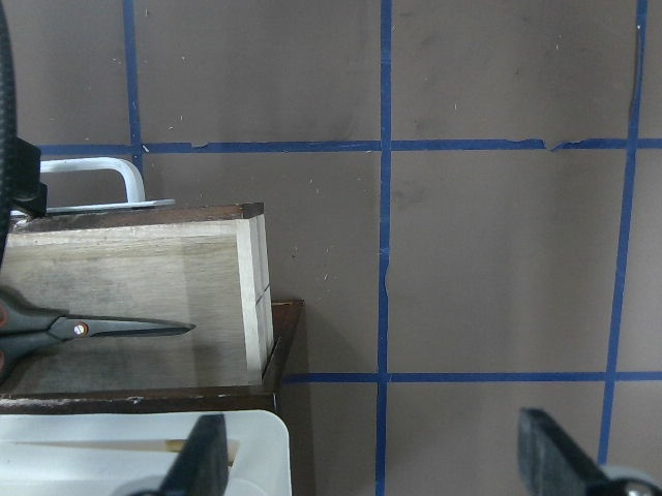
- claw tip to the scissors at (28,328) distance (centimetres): 24.3
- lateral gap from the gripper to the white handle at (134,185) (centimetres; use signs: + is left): +20.0
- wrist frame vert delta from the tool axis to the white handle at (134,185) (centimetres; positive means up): +8.7
